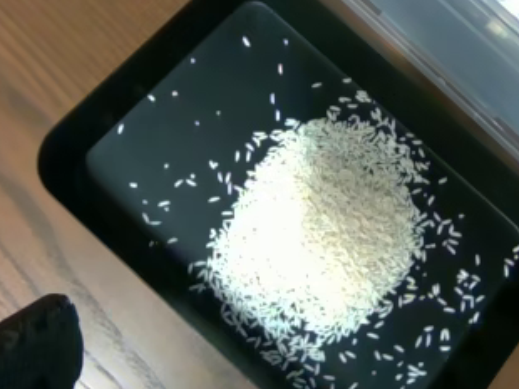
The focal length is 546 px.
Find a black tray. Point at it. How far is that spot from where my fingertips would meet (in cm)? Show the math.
Where the fingertips would meet: at (298, 321), depth ≈ 9.5 cm
Black tray: at (99, 145), depth ≈ 33.3 cm
Forward = object depth - fingertip depth = 33.3 - 9.5 = 23.8 cm
Right of the fingertips ≈ -12.4 cm
Down from the fingertips ≈ -2.4 cm
Distance = √(forward² + right² + down²) = √(23.8² + (-12.4)² + (-2.4)²) = 26.9 cm
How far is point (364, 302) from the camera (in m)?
0.331
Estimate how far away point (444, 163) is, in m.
0.358
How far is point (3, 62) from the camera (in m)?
0.340
